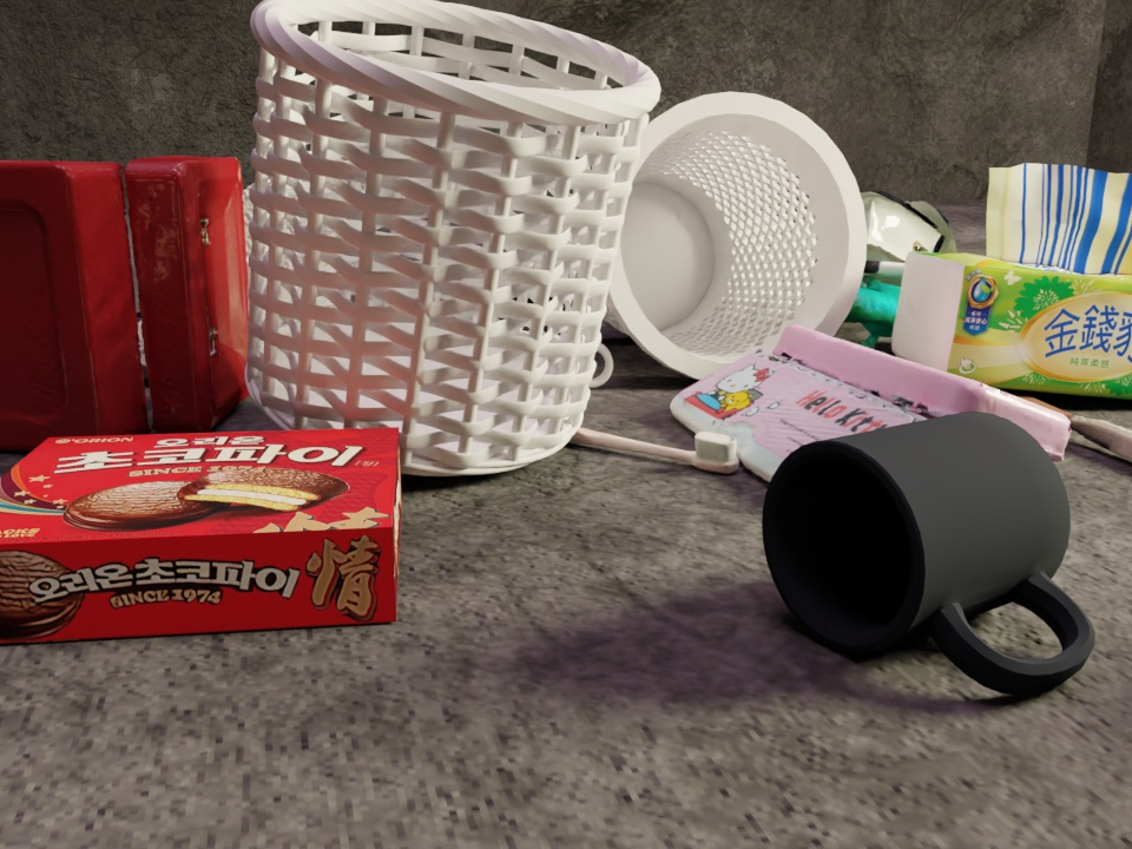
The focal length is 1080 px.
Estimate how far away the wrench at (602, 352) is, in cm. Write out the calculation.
Edge pixels: (349, 292), (603, 385)
Real size across the line of sight ≈ 18.1 cm
Size in the image = √((603 - 349)² + (385 - 292)²) = 270 px
Distance from the camera = focal length · real size / size in the image = 1080 · 18.1 / 270 = 72.4 cm
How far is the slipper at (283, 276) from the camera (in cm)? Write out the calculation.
Edge pixels: (136, 275), (392, 275)
Real size across the line of sight ≈ 19.4 cm
Size in the image = 392 - 136 = 256 px
Distance from the camera = focal length · real size / size in the image = 1080 · 19.4 / 256 = 81.8 cm
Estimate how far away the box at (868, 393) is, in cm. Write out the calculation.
Edge pixels: (696, 436), (1055, 411)
Real size across the line of sight ≈ 19.6 cm
Size in the image = √((1055 - 696)² + (436 - 411)²) = 360 px
Distance from the camera = focal length · real size / size in the image = 1080 · 19.6 / 360 = 58.8 cm
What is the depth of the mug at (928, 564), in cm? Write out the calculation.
Edge pixels: (763, 543), (1068, 543)
Real size across the line of sight ≈ 10.3 cm
Size in the image = 1068 - 763 = 305 px
Distance from the camera = focal length · real size / size in the image = 1080 · 10.3 / 305 = 36.5 cm
